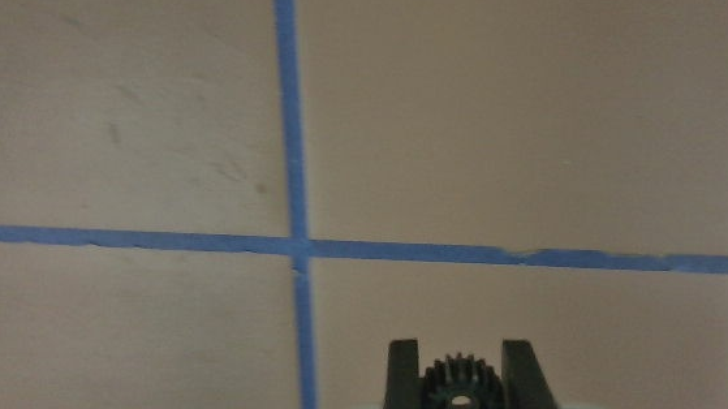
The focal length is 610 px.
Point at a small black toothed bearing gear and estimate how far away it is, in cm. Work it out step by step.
Position in the image: (460, 387)
Opposite edges: (422, 403), (503, 403)
Span in the image = 503 − 422 = 81 px
Actual span ≈ 1.7 cm
Depth = focal length × actual span / span in the image = 610 × 1.7 / 81 = 12.8 cm
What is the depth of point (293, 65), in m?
0.30
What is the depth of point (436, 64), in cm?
29.1
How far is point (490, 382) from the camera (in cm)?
13.4
